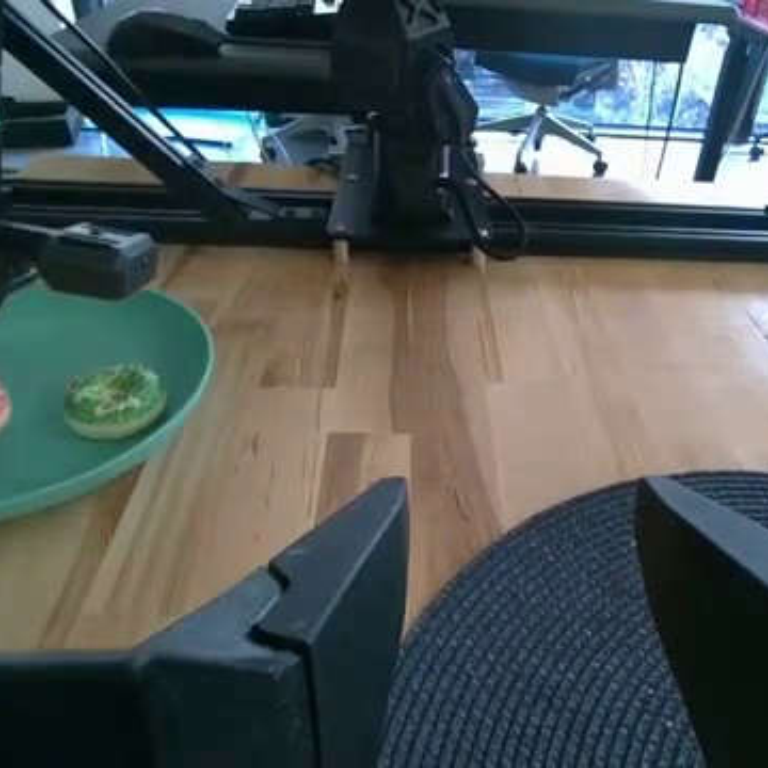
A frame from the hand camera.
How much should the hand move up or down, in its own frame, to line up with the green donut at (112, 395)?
down 7.2cm
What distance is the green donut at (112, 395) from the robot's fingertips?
30.9cm
